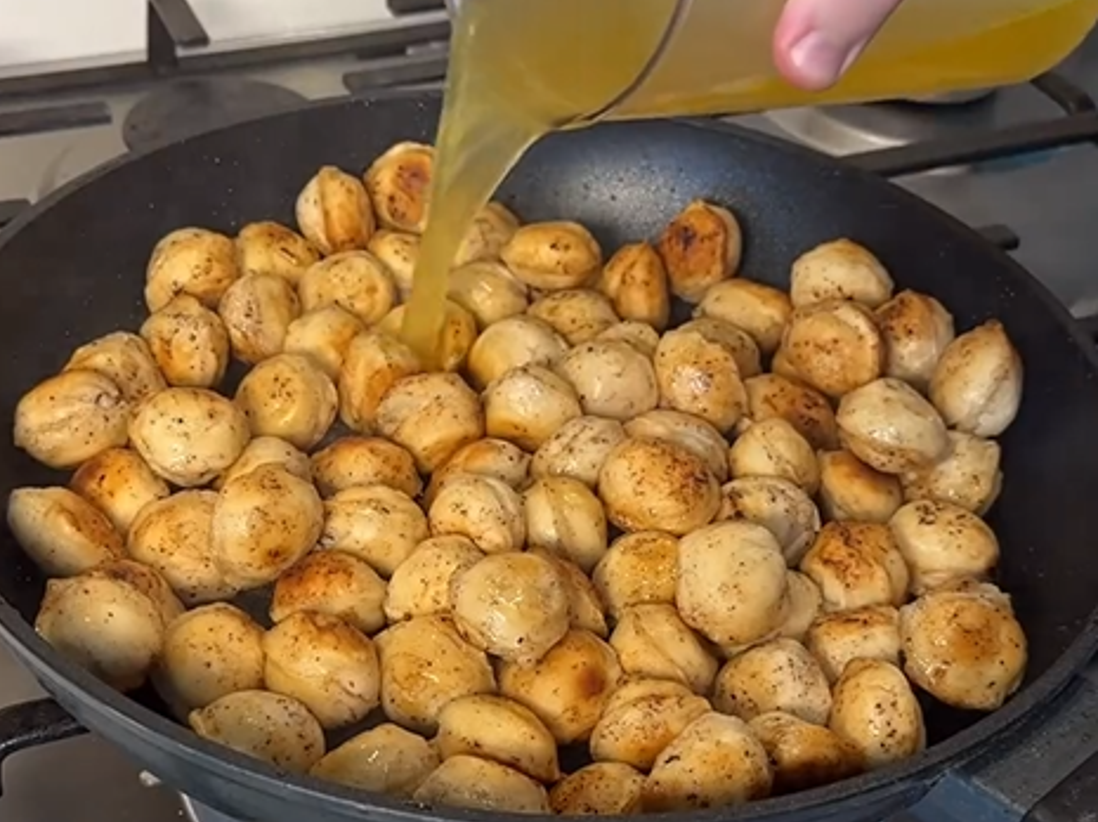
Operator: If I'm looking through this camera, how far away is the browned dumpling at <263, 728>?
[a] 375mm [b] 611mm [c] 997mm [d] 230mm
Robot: b
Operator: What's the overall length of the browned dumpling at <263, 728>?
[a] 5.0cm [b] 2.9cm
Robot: b
